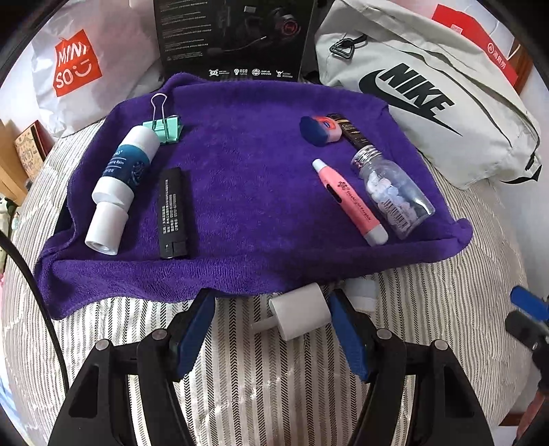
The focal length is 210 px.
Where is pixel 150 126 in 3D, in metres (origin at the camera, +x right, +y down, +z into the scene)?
(-0.121, -0.113, 0.164)

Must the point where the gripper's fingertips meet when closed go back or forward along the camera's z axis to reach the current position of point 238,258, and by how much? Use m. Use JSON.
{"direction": "back", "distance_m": 0.025}

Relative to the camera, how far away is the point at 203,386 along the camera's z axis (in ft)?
0.343

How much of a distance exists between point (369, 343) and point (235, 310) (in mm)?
86

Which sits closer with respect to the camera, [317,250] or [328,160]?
[317,250]

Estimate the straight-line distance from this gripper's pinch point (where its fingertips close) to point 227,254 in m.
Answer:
0.039

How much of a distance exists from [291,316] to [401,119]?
0.267 m

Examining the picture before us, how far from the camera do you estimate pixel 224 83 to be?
0.183 metres

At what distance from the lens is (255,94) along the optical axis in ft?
0.643

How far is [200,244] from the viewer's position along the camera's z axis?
139 mm

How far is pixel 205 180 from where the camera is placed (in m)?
0.161

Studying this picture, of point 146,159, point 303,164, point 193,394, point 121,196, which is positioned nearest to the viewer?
point 193,394

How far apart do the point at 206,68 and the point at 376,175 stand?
277mm

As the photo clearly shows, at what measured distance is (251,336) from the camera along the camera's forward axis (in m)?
0.123

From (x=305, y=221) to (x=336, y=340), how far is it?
87mm

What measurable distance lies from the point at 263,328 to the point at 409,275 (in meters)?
0.126

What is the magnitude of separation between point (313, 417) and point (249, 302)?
9.4 centimetres

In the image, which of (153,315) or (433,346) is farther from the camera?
(153,315)

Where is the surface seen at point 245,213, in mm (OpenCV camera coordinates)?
(-19, -18, 152)

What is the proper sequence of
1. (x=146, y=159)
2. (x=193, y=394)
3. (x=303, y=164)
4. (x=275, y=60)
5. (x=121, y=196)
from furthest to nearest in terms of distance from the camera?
(x=275, y=60), (x=303, y=164), (x=146, y=159), (x=121, y=196), (x=193, y=394)

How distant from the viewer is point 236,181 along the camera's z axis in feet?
0.536

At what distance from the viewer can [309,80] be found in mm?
275

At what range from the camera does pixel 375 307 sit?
135 mm

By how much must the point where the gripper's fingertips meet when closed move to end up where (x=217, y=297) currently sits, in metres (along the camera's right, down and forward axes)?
(-0.035, 0.004, 0.000)

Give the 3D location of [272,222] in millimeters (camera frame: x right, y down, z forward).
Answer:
(1, -12, 151)

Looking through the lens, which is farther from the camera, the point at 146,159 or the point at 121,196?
the point at 146,159

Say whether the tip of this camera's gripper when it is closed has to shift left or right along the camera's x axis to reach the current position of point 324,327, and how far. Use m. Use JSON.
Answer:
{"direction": "right", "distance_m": 0.036}
